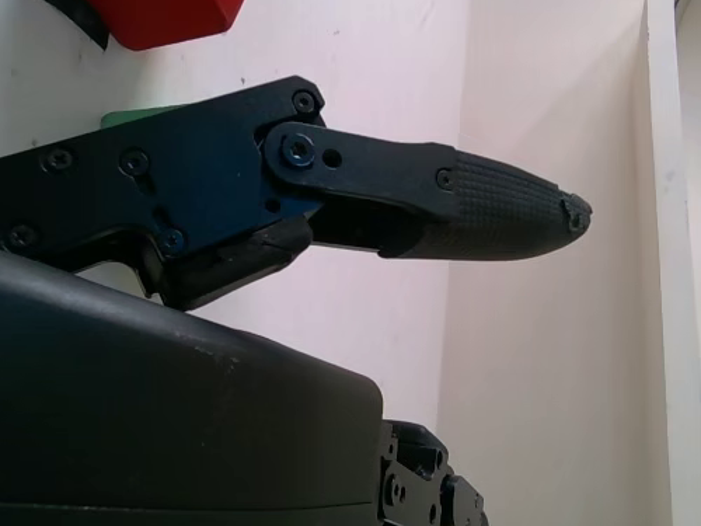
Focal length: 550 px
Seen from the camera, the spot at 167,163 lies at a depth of 8 cm.
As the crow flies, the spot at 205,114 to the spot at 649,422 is 61 cm.
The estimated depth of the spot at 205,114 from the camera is 9 cm.
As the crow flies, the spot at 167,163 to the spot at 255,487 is 5 cm.
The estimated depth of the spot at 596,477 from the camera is 57 cm.
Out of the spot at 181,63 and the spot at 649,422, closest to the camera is the spot at 181,63.
